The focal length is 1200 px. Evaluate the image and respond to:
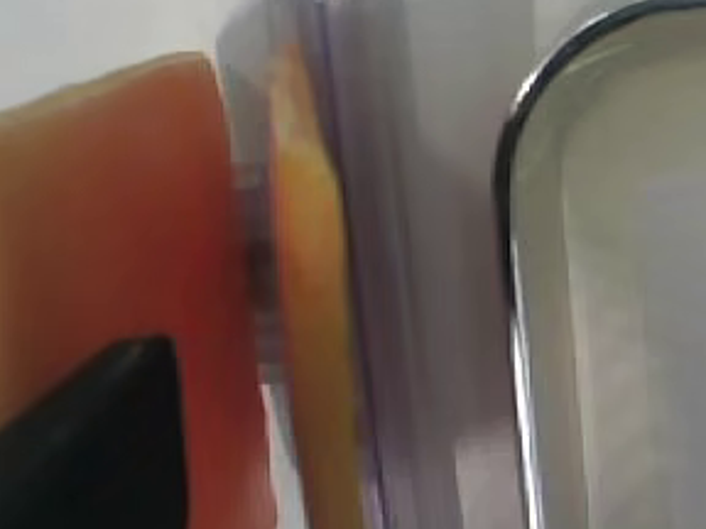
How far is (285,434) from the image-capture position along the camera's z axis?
0.728 ft

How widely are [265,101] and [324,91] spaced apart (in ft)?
0.034

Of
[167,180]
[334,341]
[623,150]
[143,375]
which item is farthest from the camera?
[623,150]

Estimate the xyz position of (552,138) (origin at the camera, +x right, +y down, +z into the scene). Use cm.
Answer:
(3.3, -2.1, 19.7)

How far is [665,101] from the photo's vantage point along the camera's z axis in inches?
7.60

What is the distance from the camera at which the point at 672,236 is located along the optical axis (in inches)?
7.90

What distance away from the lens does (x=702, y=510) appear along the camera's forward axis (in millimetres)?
216

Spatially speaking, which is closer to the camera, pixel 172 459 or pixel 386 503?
pixel 172 459

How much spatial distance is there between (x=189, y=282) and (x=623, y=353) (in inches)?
3.12

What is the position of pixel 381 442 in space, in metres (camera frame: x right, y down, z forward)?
(0.005, 0.031, 0.221)

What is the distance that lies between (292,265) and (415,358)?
0.296 ft

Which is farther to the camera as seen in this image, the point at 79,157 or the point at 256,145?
the point at 256,145

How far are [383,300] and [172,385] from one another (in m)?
0.093

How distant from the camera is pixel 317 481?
138 mm

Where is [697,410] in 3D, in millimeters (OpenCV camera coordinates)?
(60, 26, 210)

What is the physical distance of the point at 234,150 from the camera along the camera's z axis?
0.660ft

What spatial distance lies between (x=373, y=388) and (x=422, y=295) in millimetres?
19

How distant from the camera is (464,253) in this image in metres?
0.207

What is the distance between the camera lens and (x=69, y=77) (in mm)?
205

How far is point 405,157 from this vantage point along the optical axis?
0.202 meters

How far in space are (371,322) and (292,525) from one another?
0.142 feet

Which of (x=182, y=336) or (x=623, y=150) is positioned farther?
(x=623, y=150)

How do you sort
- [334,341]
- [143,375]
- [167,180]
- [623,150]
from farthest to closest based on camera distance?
1. [623,150]
2. [167,180]
3. [334,341]
4. [143,375]
